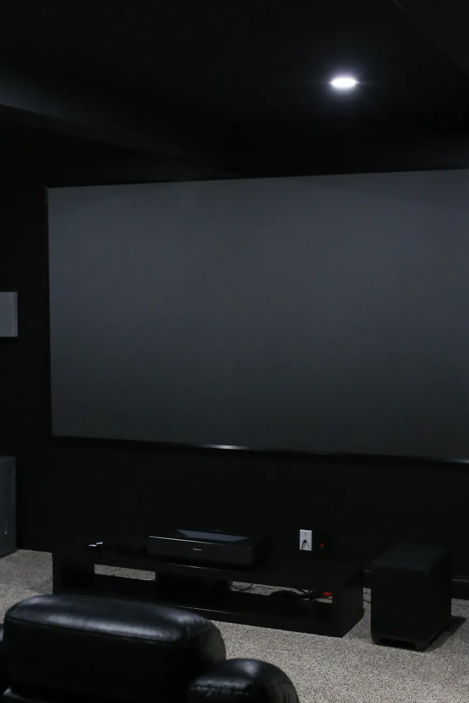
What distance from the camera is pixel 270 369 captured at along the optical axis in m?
5.69

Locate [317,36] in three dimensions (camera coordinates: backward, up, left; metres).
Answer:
(-3.61, 1.20, -0.32)

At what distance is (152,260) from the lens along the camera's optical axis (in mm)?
5931

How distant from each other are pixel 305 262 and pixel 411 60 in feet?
5.77

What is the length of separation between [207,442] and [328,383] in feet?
2.83

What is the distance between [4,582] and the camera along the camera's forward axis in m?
5.71

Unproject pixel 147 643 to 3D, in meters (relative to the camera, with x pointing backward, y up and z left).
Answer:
(-1.62, -0.49, 0.15)

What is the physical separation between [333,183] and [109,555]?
2487 millimetres

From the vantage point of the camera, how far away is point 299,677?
14.1ft

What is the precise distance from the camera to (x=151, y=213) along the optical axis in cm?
594

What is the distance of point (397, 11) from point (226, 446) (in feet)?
10.3

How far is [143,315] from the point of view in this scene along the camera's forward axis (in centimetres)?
597

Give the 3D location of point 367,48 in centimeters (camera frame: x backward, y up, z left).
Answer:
(-378, 121, -53)

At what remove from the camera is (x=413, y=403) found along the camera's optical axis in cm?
538

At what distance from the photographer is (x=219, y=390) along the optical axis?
5816 mm

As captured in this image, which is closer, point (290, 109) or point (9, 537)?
point (290, 109)

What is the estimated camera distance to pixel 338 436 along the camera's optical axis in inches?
219

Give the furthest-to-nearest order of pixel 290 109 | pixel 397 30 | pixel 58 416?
pixel 58 416 > pixel 290 109 > pixel 397 30

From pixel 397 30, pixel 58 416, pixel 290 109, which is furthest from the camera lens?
pixel 58 416

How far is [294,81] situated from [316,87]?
0.55 feet

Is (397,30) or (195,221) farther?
(195,221)

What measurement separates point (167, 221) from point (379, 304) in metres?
1.43

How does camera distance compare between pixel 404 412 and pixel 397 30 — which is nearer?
pixel 397 30
